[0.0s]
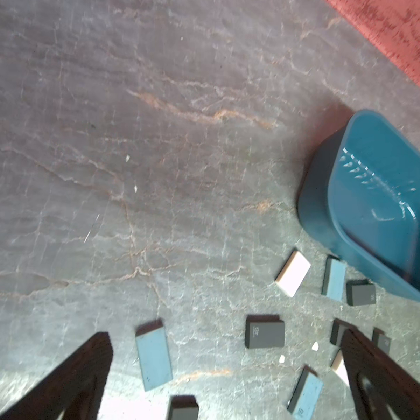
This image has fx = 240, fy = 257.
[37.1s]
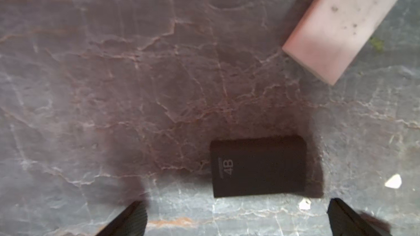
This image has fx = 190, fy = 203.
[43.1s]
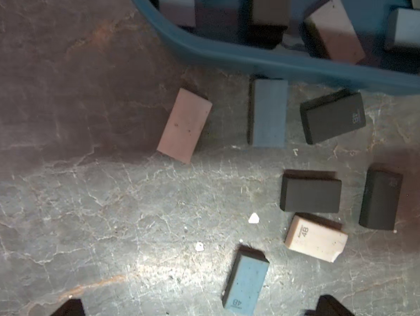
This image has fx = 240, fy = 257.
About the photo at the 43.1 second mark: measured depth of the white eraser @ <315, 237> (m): 0.188
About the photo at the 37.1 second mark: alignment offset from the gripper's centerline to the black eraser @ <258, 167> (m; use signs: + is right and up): (0.009, 0.024)
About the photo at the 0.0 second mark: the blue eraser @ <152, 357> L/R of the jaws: left
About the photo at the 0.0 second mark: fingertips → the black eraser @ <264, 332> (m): 0.176
